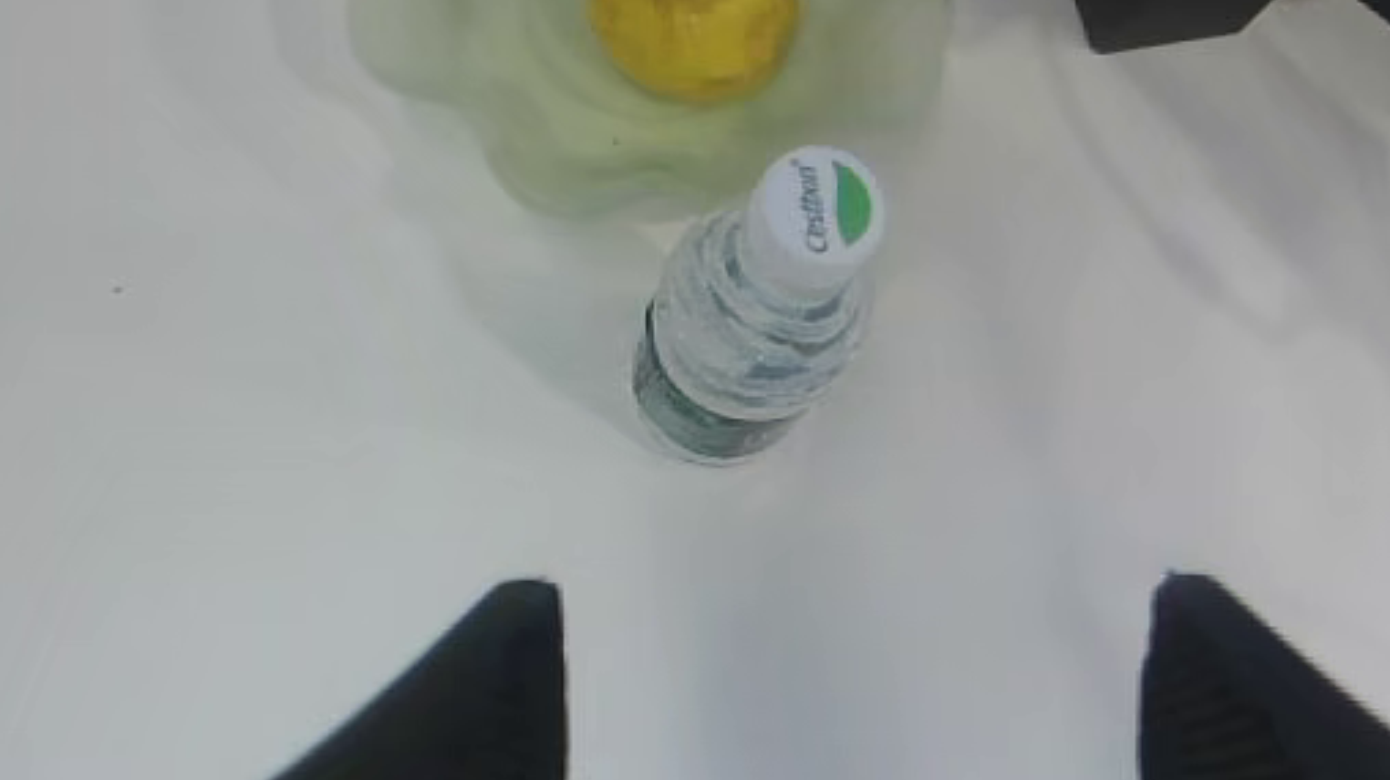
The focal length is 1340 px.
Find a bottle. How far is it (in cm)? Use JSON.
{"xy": [756, 321], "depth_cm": 34.6}
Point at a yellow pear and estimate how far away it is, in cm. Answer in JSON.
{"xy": [696, 6], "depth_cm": 45.8}
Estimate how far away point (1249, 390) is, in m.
0.53
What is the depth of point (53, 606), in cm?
41.2
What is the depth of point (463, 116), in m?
0.46
